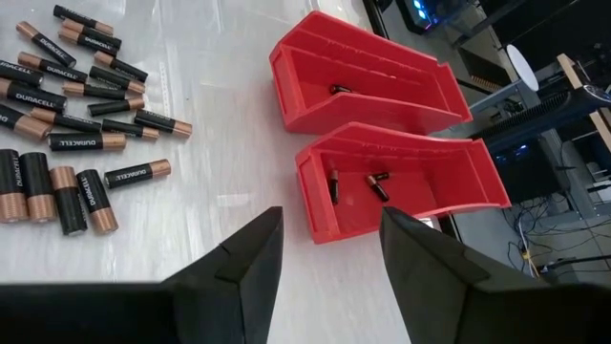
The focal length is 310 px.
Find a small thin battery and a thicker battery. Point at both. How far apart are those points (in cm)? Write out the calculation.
Small thin battery: pixel (17, 72), depth: about 22.7 cm
Thicker battery: pixel (90, 182), depth: about 22.6 cm
Gap across the image: about 9.7 cm
Depth gap = 22.7 - 22.6 = 0.1 cm
Distance = sqrt(gap across the image^2 + depth gap^2) = sqrt(9.7^2 + 0.1^2) = 9.7 cm
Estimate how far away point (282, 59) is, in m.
0.352
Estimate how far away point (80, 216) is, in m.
0.216
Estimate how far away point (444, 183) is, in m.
0.489
